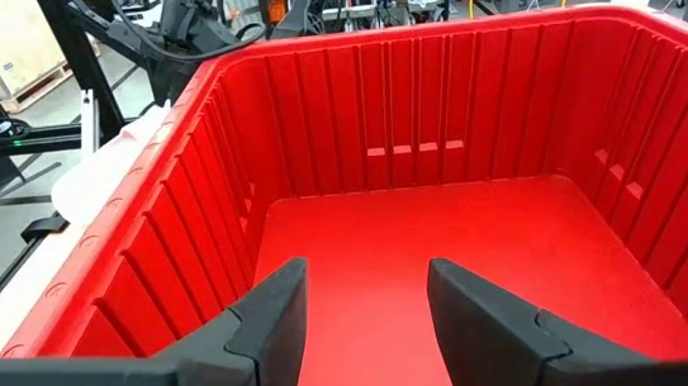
[INFO] the point at (517, 128) range from camera: 481 millimeters
[INFO] the point at (188, 244) range from camera: 274 millimeters
[INFO] the point at (496, 53) range from camera: 433 millimeters
